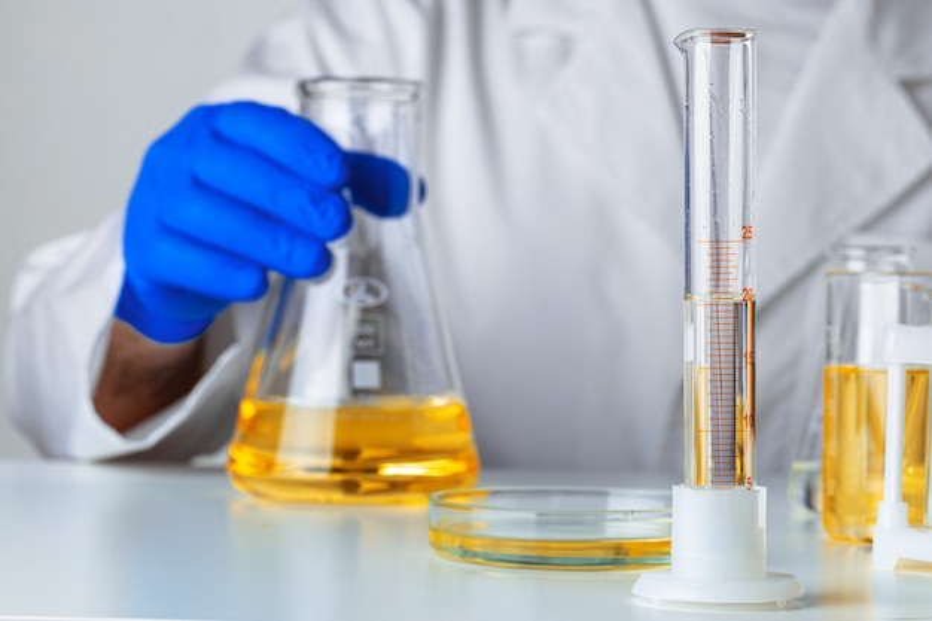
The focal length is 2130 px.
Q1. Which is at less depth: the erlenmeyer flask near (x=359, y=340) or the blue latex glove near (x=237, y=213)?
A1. The erlenmeyer flask

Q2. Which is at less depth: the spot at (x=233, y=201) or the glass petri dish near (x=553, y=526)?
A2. The glass petri dish near (x=553, y=526)

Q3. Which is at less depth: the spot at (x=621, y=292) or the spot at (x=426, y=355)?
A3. The spot at (x=426, y=355)

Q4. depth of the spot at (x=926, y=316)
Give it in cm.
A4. Around 74.3 centimeters

